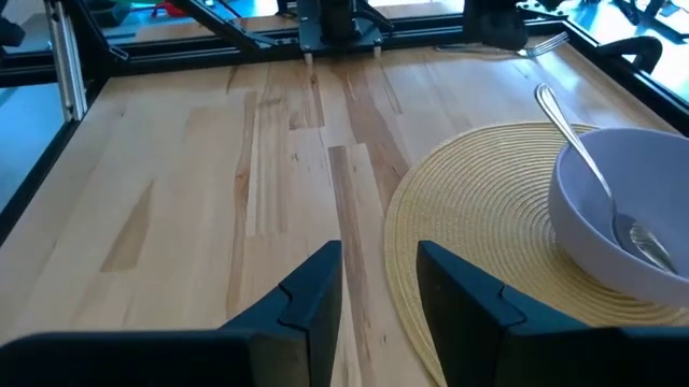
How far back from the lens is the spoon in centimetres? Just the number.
27.3
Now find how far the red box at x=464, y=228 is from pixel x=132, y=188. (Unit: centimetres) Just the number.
Red box not found
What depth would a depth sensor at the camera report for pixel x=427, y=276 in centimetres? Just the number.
9.4
